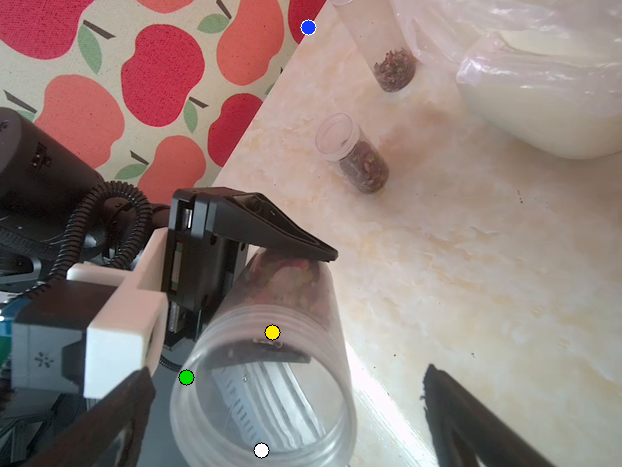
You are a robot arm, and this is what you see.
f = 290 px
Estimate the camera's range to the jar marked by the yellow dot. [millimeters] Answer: roughly 97 mm
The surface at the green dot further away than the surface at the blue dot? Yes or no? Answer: no
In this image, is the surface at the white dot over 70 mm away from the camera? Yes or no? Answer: yes
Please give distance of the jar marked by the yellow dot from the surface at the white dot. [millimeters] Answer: roughly 40 mm
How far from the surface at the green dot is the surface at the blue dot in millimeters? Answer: roughly 770 mm
